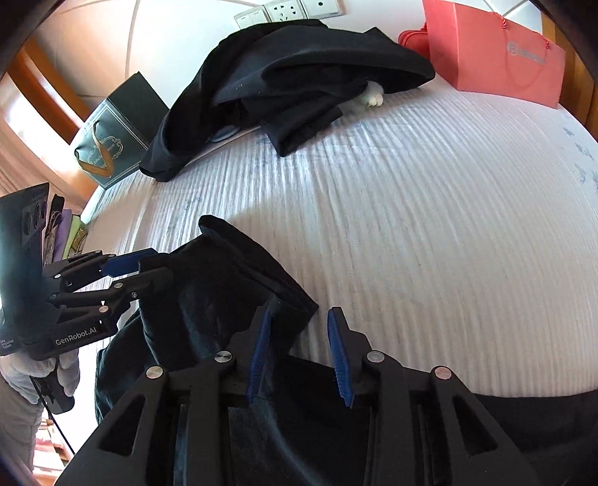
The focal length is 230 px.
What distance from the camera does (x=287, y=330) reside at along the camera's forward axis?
143mm

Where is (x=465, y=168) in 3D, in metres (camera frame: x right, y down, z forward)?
(0.154, -0.076, 0.157)

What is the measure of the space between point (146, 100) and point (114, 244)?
286mm

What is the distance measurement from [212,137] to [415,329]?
0.334 meters

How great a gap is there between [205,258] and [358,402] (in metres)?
0.159

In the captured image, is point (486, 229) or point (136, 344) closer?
point (486, 229)

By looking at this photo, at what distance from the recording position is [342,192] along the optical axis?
0.188 metres

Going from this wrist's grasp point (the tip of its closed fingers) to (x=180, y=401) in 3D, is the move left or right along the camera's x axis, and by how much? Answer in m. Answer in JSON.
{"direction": "left", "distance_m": 0.044}

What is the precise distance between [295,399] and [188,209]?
0.230 m

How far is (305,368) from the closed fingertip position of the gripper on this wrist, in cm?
3.8

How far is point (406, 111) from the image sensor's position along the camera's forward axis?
21.2cm

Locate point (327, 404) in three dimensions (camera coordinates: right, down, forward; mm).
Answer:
(19, 94, 117)

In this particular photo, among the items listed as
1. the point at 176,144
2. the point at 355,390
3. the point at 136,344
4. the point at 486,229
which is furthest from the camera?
the point at 176,144

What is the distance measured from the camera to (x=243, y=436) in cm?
11.7

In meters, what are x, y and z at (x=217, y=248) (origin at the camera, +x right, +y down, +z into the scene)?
(-0.067, -0.003, 0.184)

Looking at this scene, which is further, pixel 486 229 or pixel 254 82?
pixel 254 82

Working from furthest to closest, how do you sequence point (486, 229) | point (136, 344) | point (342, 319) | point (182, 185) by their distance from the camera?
point (182, 185)
point (136, 344)
point (486, 229)
point (342, 319)

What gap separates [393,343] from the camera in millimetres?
126

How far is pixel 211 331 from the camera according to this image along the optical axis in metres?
0.151

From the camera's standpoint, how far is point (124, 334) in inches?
7.01

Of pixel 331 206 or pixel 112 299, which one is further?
pixel 331 206

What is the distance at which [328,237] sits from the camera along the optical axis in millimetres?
174

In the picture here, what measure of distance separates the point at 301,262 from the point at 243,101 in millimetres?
196

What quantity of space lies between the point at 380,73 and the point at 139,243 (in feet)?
1.213

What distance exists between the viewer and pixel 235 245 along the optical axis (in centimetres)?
17.7

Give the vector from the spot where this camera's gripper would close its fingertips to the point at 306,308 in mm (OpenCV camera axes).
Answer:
(5, 0, 18)

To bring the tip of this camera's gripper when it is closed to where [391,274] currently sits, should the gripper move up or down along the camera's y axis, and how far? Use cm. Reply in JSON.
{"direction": "up", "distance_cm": 2.1}
